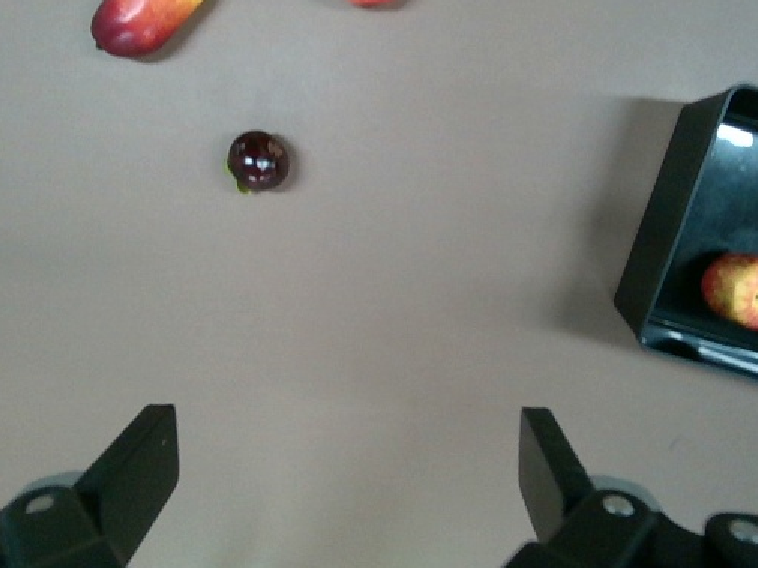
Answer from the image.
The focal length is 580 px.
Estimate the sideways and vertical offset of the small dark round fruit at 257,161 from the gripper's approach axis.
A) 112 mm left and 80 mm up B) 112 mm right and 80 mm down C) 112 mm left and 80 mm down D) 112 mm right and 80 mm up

A)

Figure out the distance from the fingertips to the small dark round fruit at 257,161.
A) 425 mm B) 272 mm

A)

